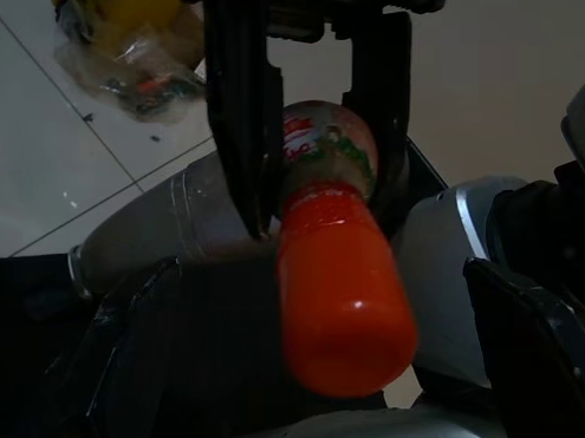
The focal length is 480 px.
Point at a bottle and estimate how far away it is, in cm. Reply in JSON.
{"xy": [348, 325], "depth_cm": 8.7}
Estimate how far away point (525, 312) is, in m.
0.08
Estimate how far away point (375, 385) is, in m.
0.10
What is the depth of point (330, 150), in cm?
13.9
